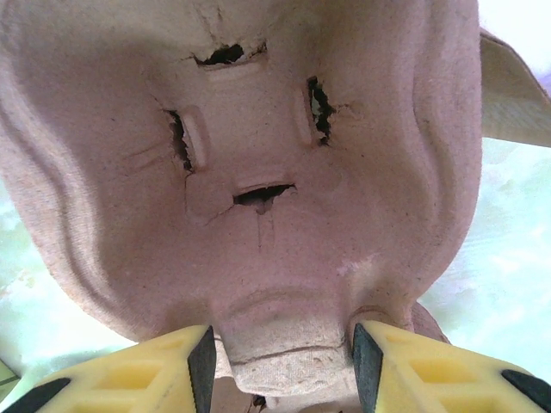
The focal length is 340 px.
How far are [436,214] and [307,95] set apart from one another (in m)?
0.054

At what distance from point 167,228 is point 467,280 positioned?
14.5 cm

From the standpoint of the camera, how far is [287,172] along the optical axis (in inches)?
4.37

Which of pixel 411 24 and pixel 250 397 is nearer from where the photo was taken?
pixel 411 24

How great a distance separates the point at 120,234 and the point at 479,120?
0.088 meters

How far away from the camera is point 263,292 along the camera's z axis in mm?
86

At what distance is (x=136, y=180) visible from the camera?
0.090 metres

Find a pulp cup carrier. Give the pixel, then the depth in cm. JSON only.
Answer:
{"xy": [258, 172], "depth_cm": 11.2}

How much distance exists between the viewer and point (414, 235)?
0.264 feet

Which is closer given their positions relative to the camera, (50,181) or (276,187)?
(50,181)

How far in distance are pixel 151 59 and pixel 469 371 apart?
0.354 ft

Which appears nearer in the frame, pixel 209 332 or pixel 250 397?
pixel 209 332

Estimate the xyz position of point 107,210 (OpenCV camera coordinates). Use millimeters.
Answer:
(-42, 1, 81)

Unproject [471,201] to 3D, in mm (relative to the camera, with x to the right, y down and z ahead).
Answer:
(44, -1, 75)

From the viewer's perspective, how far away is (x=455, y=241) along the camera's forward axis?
77 mm

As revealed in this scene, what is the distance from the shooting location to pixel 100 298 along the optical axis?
0.082 m

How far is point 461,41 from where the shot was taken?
0.065 meters

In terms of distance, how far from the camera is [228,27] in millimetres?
91
